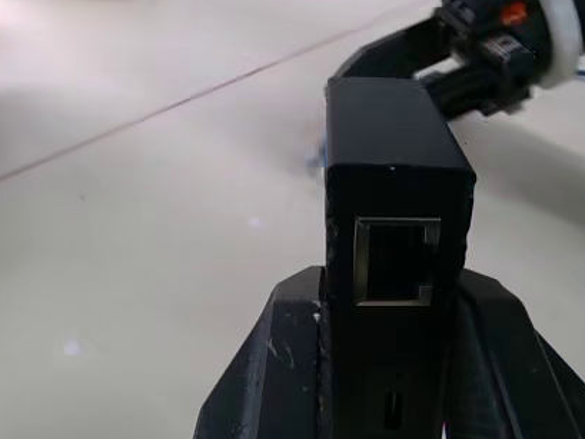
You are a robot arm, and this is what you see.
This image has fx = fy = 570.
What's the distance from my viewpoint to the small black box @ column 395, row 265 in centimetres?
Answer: approximately 7.9 cm
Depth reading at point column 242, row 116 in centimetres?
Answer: approximately 32.8 cm
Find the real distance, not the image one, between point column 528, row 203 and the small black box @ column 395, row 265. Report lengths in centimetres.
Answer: approximately 22.5 cm
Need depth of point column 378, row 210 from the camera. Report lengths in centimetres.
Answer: approximately 7.7 cm
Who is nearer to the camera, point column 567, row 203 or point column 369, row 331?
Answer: point column 369, row 331
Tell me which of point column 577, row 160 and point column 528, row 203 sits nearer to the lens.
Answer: point column 528, row 203
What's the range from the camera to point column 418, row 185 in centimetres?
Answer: approximately 7.5 cm
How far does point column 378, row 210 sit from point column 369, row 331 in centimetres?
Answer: approximately 1.8 cm
